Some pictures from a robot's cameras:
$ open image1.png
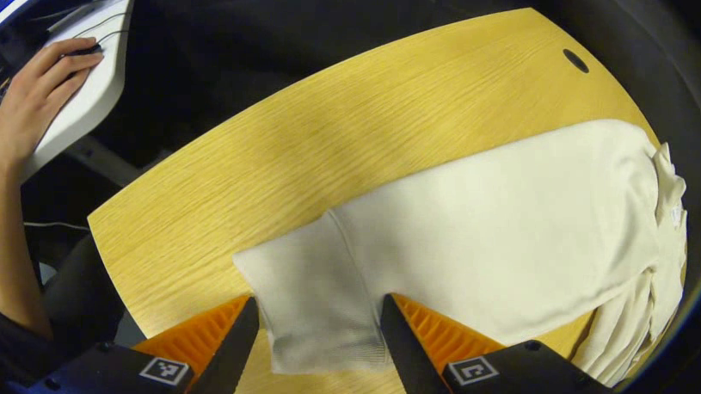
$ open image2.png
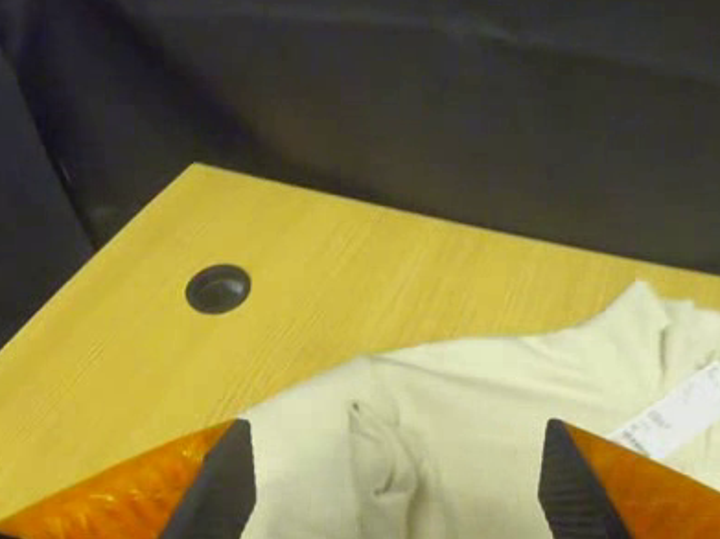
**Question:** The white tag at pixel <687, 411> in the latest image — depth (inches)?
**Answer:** 13.2 in

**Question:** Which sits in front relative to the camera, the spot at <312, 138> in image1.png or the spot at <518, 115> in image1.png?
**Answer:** the spot at <312, 138> in image1.png

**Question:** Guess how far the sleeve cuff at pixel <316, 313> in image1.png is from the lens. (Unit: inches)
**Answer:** 5.3 in

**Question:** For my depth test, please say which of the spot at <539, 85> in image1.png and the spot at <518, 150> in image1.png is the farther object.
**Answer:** the spot at <539, 85> in image1.png

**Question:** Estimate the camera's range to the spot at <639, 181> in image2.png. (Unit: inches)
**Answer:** 16.7 in

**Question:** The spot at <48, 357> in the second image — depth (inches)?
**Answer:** 16.9 in

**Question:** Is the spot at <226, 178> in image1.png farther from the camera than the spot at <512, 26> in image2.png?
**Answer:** no

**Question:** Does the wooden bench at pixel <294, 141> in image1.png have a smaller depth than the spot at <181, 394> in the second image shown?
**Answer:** yes

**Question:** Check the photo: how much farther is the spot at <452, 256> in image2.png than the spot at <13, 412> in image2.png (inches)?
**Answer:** 3.8 in

